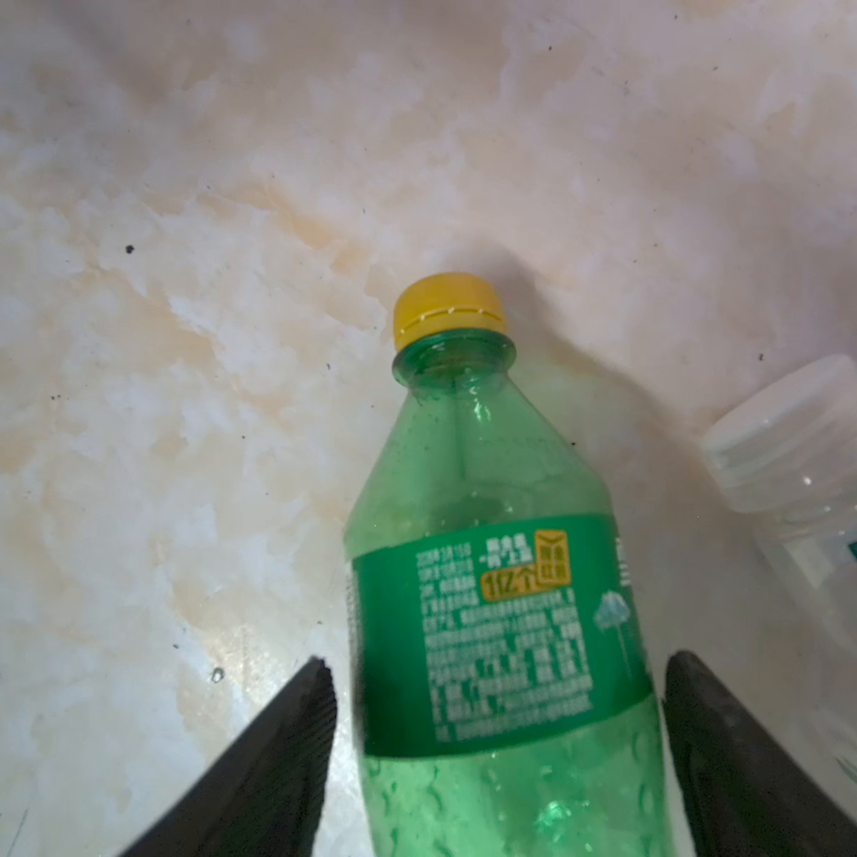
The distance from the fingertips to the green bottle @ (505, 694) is 2 cm.
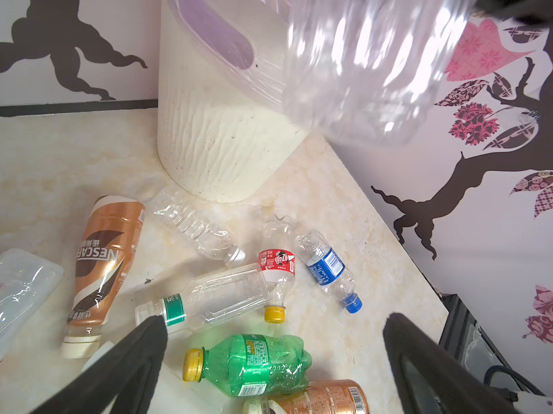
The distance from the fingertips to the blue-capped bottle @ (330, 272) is 34 cm.
